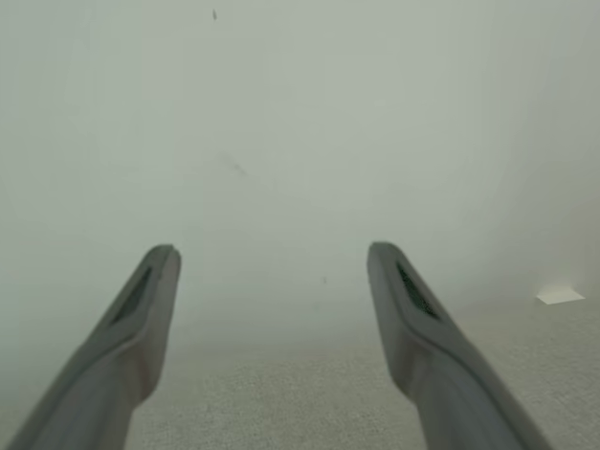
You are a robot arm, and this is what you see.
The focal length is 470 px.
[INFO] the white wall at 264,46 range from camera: 48.3 centimetres
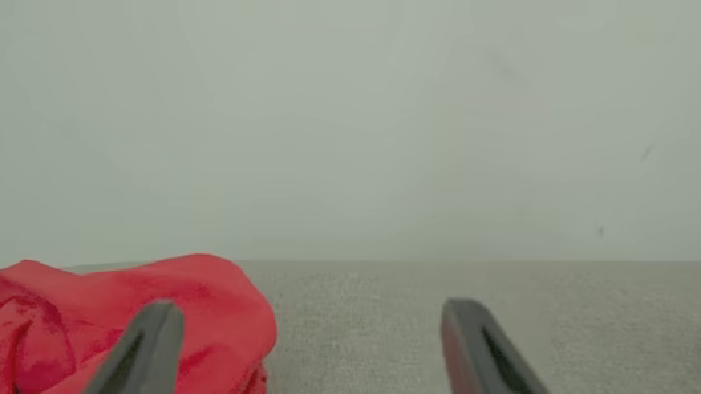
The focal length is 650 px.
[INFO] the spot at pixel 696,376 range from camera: 31.4 centimetres
